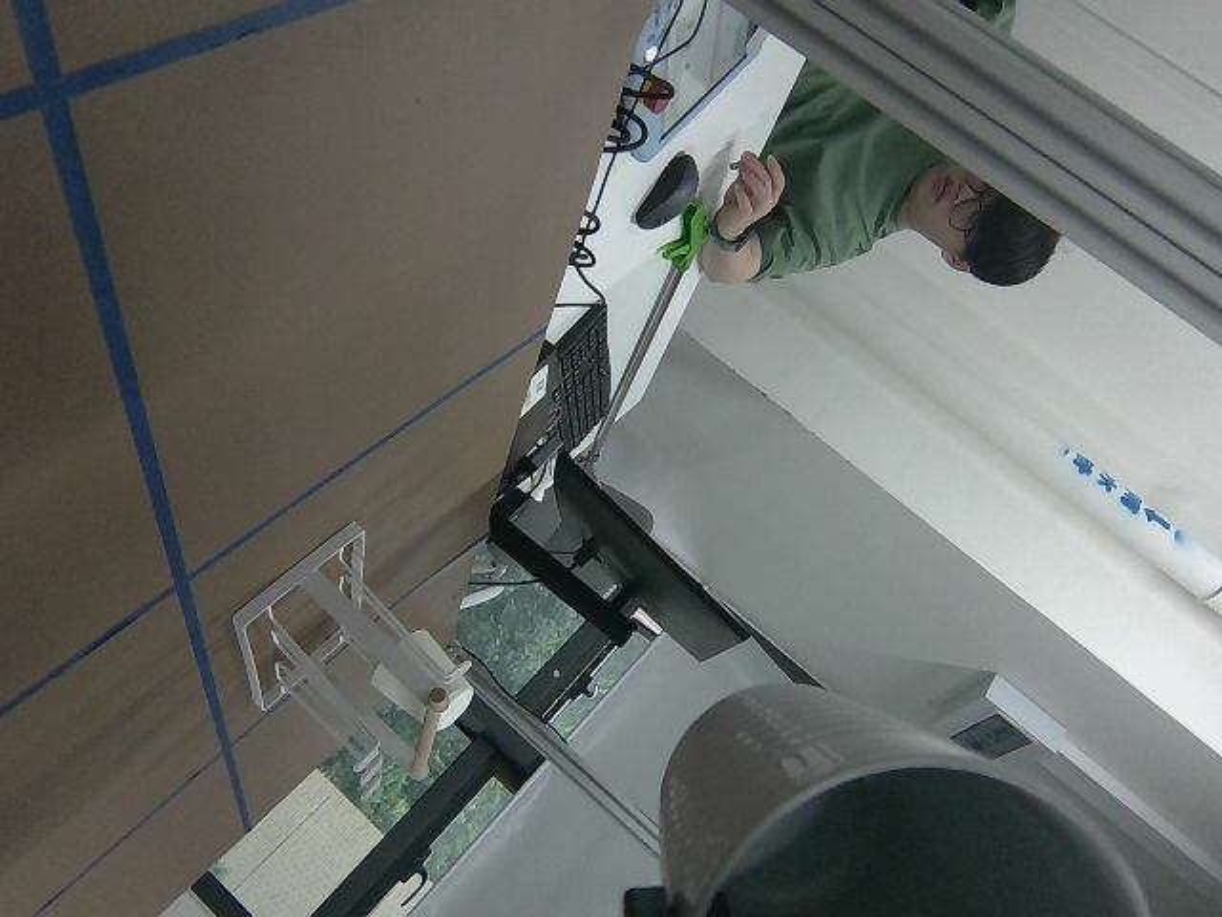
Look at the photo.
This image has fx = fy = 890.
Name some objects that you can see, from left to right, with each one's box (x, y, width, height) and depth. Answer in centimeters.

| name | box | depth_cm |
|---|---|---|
| white rack | [233, 523, 241, 272] | 73.5 |
| black computer monitor | [491, 453, 257, 208] | 132.0 |
| black keyboard | [552, 304, 59, 147] | 145.1 |
| black computer mouse | [634, 153, 65, 76] | 111.9 |

